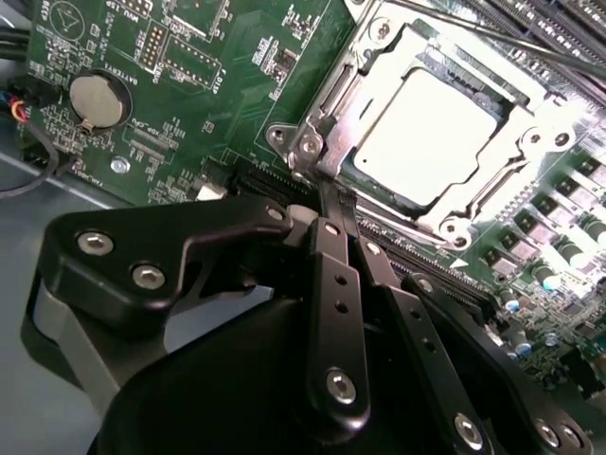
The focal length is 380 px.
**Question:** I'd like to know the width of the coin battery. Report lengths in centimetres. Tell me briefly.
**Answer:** Maybe 2.3 cm.

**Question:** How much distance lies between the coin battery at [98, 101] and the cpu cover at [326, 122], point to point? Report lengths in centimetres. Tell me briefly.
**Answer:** Close to 8.7 cm.

